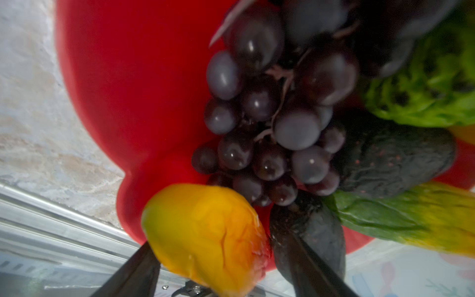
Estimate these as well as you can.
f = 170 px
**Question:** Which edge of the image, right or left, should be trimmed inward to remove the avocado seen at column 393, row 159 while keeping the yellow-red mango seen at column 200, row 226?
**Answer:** right

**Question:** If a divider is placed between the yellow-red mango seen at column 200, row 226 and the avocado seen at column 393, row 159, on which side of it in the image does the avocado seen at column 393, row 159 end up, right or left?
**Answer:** right

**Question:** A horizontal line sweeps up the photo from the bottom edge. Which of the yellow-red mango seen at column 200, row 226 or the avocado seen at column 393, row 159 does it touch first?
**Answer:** the yellow-red mango

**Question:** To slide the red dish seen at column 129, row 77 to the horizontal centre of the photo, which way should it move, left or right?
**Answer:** right

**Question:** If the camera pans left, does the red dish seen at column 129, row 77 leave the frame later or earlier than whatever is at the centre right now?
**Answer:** later

